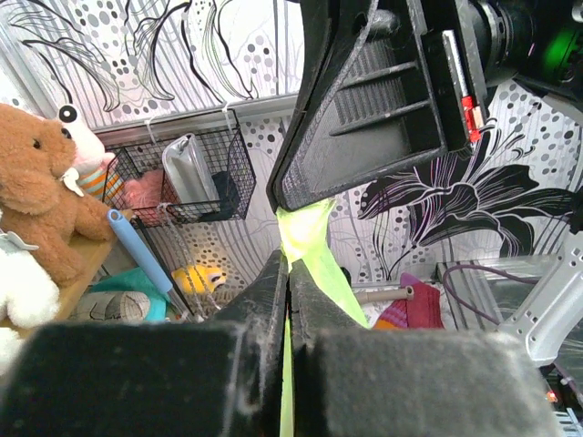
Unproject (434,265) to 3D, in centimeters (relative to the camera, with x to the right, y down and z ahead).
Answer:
(35.1, 10.1, 86.7)

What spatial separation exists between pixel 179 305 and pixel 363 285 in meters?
0.501

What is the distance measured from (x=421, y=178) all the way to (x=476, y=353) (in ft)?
2.409

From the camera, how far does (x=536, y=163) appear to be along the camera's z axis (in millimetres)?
671

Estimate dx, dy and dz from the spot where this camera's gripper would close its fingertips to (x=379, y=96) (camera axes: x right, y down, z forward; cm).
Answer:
(4.1, -7.2, 0.6)

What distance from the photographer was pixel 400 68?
6.02 inches

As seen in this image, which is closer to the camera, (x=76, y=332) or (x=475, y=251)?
(x=76, y=332)

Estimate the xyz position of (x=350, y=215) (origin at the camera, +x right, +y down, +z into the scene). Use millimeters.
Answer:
(132, -20, 794)

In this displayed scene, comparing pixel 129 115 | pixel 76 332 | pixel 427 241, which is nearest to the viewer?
pixel 76 332

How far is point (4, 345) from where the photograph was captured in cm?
37.1

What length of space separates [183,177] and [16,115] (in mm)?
238

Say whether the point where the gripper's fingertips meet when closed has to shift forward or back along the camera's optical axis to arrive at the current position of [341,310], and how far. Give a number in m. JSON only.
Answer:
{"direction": "back", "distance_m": 0.061}

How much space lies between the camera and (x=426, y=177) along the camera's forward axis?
71.2 cm

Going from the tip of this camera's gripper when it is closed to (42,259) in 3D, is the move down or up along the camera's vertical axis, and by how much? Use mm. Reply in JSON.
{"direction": "down", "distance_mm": 27}

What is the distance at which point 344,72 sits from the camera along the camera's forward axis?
140 millimetres

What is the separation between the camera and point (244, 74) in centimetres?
61.8

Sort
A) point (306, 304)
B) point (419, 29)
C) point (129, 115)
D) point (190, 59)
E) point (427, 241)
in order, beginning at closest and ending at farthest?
point (306, 304) → point (419, 29) → point (190, 59) → point (129, 115) → point (427, 241)

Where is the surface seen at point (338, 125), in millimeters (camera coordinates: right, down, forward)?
(20, -42, 151)

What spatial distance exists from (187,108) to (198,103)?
0.084ft

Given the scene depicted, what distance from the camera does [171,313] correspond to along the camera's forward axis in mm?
581

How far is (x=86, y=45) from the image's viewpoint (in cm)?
61.0

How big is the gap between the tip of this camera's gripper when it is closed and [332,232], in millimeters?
689

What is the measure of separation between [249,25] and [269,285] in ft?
1.892

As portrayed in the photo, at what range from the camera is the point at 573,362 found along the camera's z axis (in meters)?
0.614

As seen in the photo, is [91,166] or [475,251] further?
[475,251]

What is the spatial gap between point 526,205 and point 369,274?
0.381 meters
